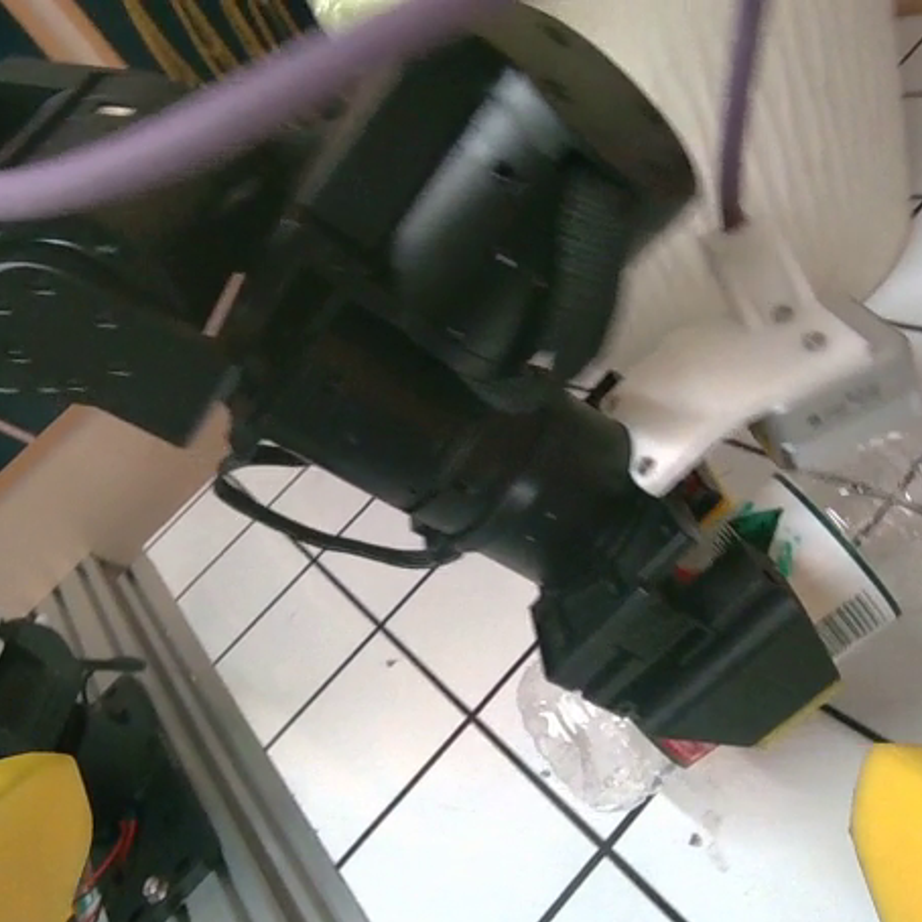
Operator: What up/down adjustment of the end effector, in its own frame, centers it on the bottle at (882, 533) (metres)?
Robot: 0.099m down
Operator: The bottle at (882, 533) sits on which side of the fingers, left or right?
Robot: right
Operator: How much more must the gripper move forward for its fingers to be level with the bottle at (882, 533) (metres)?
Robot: approx. 0.240m
